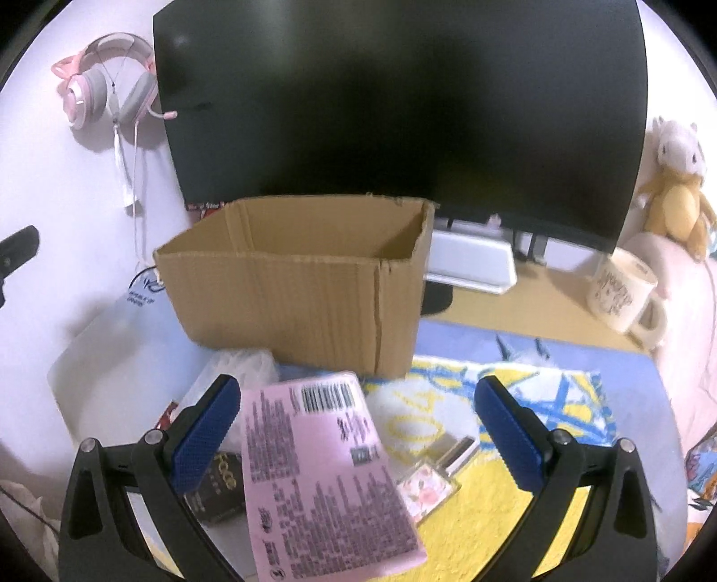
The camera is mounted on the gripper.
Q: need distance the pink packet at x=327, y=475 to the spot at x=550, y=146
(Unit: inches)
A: 12.1 inches
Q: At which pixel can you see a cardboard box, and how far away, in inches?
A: x=296, y=287, 6.5 inches
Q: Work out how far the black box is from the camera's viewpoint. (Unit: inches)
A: 5.0 inches
